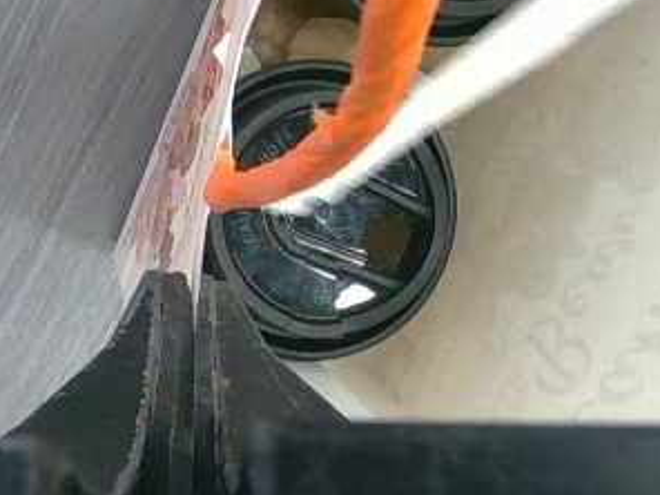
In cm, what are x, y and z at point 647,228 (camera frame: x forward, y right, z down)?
(26.7, 9.1, -0.6)

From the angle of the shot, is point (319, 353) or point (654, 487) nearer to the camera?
point (654, 487)

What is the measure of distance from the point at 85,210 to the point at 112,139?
0.112 ft

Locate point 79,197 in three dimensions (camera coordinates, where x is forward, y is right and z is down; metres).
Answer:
(0.378, -0.111, -0.022)

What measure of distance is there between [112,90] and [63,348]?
12.0 cm

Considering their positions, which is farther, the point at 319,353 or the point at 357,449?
the point at 319,353

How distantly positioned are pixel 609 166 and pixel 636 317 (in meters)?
0.056

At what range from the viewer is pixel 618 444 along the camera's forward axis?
3.8 cm

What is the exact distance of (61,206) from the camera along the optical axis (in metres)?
0.377

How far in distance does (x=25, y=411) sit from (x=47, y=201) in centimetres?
9.8

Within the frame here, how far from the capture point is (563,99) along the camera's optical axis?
1.055ft

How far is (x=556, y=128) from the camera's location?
1.048 feet

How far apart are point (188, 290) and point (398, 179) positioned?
134 mm

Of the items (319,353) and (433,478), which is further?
(319,353)

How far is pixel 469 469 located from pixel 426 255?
221mm

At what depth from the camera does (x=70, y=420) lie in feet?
0.274

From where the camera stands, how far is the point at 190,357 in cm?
10.5

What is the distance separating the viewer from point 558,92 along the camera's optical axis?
12.82 inches

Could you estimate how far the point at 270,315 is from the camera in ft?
0.814

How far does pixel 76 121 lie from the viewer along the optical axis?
1.218 feet

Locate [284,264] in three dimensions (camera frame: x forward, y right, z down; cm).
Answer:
(25.0, -1.3, 0.5)
